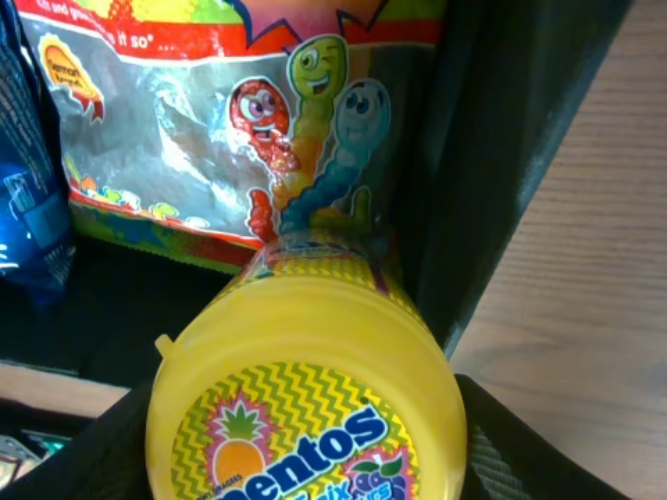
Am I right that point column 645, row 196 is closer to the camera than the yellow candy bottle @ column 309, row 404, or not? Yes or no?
No
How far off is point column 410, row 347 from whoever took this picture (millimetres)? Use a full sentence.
Point column 410, row 347 appears at a camera distance of 73 mm.
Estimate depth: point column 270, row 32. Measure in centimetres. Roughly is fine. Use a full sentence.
Point column 270, row 32 has a depth from the camera of 11 cm.
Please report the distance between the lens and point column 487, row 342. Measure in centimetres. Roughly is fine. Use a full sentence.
From the viewpoint of this photo, point column 487, row 342 is 24 cm away.
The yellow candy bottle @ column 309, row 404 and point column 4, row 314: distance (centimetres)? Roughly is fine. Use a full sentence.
The direct distance between the yellow candy bottle @ column 309, row 404 and point column 4, row 314 works out to 16 cm.
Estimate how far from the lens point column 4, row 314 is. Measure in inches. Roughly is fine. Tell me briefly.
The depth of point column 4, row 314 is 7 in.
